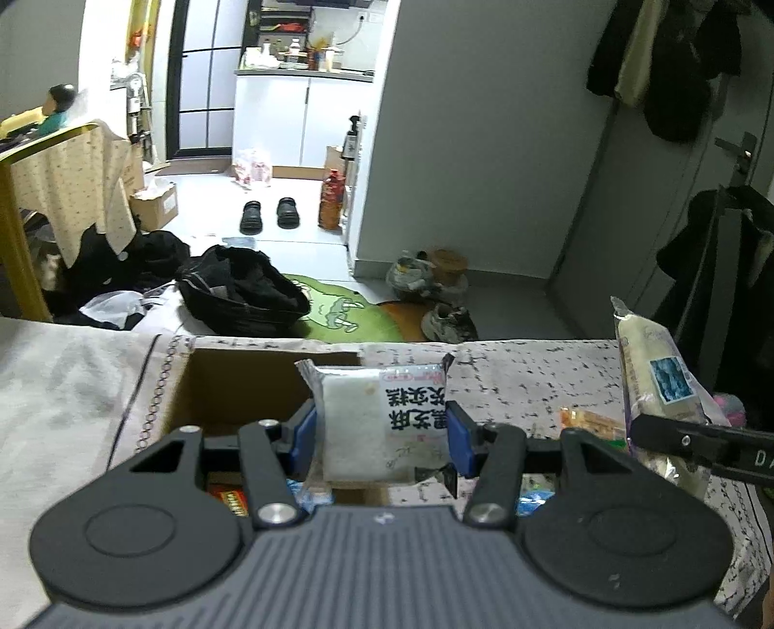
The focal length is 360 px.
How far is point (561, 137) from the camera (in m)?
1.15
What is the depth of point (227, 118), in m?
2.32
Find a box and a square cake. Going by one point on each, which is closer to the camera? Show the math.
Box: pixel (232, 387), depth ≈ 29.7 cm
Square cake: pixel (378, 426), depth ≈ 13.6 cm
Depths: 13.6 < 29.7
Answer: square cake
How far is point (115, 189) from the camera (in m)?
0.63
